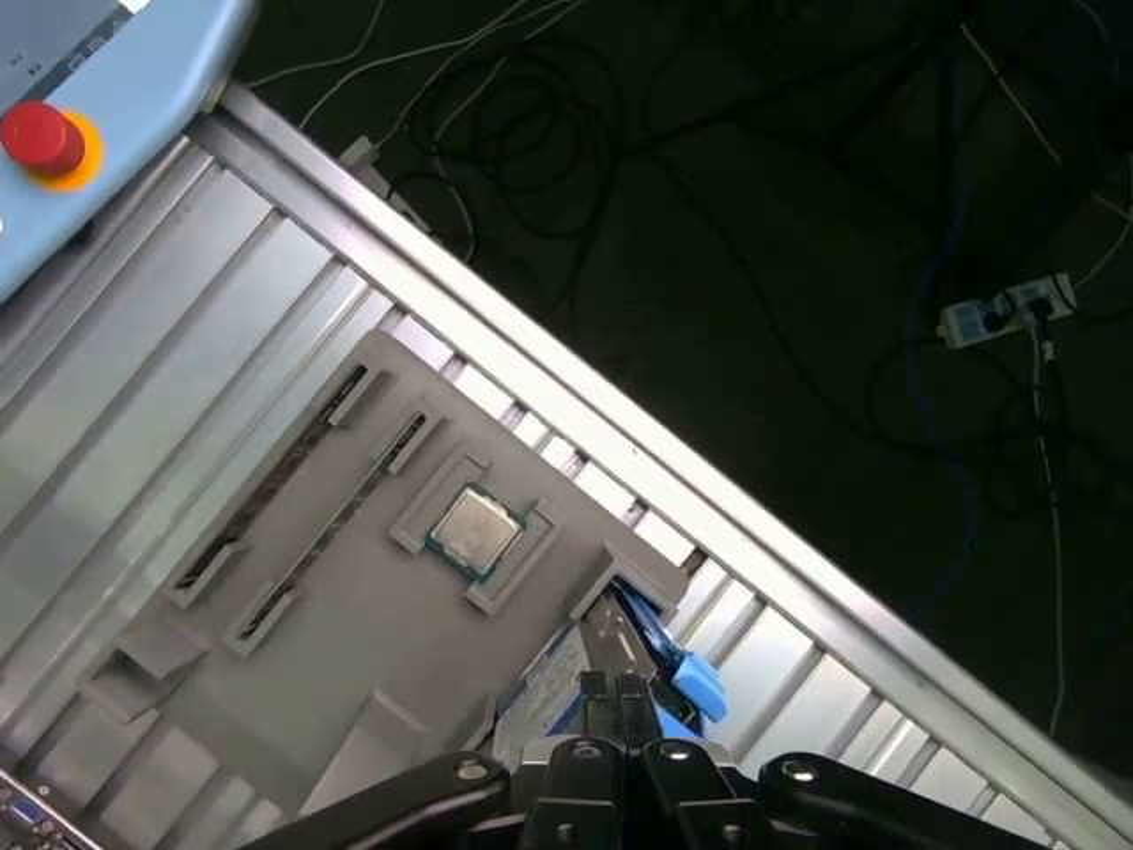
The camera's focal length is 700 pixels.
Operator: Turn the image a quarter turn counterclockwise. Which of the processor chip @ (478, 530) or the white power strip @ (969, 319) would then be further left?
Robot: the white power strip
Operator: Would pushing the white power strip away from the processor chip @ (478, 530) send it rightward in this image?
Robot: yes
Operator: Packing a shelf left to right in the order shown in the photo, does the white power strip go in before or after the processor chip @ (478, 530)?
Robot: after
Operator: Compared with the processor chip @ (478, 530), does the white power strip have more room between it and the photo's bottom edge?
Robot: yes
Operator: Should I tell someone to clear more table space for the grey parts tray @ (312, 636) than for the processor chip @ (478, 530)?
Robot: yes
Operator: Raising the minimum range of a depth filter until one of the processor chip @ (478, 530) or the white power strip is dropped, which goes first?
Robot: the processor chip
